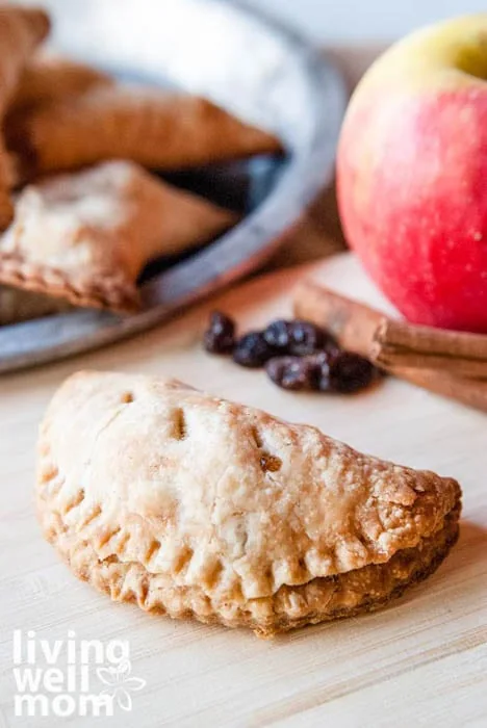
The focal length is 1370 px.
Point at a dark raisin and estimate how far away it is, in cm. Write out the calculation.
Position in the image: (292, 372)
Edges: (265, 367), (315, 378)
Span in the image = √((315 − 265)² + (378 − 367)²) = 51 px
Real span ≈ 1.5 cm
Distance from the camera = focal length × real span / span in the image = 1370 × 1.5 / 51 = 40.3 cm
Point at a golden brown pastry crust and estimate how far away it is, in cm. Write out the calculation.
Position in the image: (230, 507)
Edges: (40, 463), (442, 556)
Span in the image = √((442 − 40)² + (556 − 463)²) = 413 px
Real span ≈ 9.9 cm
Distance from the camera = focal length × real span / span in the image = 1370 × 9.9 / 413 = 32.8 cm
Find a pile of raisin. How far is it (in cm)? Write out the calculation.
Position in the image: (291, 355)
Edges: (206, 332), (377, 378)
Span in the image = √((377 − 206)² + (378 − 332)²) = 177 px
Real span ≈ 5.3 cm
Distance from the camera = focal length × real span / span in the image = 1370 × 5.3 / 177 = 41.0 cm
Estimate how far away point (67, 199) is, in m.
0.465
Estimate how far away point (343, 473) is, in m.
0.330
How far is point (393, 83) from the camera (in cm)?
39.0
